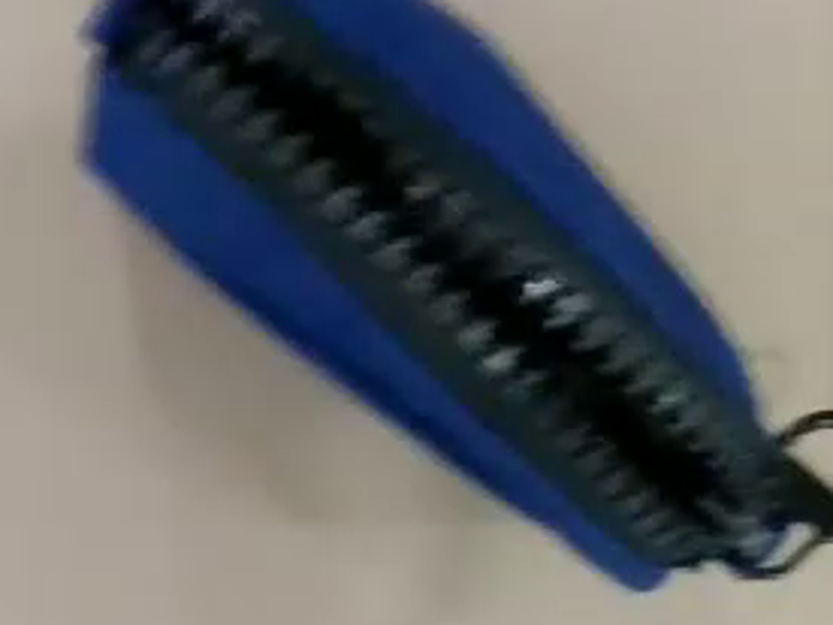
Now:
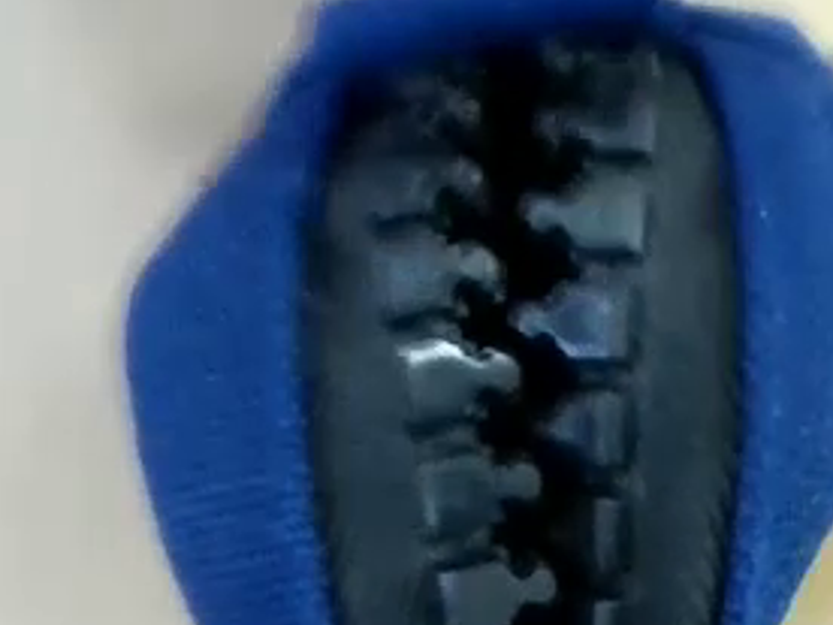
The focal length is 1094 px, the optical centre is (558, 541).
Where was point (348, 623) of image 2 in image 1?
moved
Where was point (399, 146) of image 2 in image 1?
moved
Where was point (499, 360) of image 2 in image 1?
moved
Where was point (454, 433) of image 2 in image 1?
moved
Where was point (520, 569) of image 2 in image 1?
moved
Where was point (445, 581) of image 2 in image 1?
moved
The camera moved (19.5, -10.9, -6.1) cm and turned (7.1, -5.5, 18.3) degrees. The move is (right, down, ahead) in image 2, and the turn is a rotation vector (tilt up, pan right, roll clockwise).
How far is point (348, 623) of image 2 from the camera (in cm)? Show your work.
In image 1: it moved, so can't triangulate
Estimated depth ≈ 7.4 cm
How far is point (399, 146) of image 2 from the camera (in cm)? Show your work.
In image 1: it moved, so can't triangulate
Estimated depth ≈ 7.6 cm
